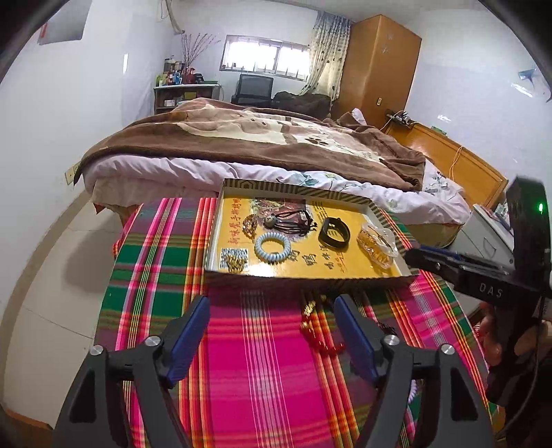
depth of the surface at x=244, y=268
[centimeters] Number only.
27.8
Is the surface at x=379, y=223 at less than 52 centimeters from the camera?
yep
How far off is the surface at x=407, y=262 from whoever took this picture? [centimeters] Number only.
17.1
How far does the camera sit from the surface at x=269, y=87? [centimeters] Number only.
212.8
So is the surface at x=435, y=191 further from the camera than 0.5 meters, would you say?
yep
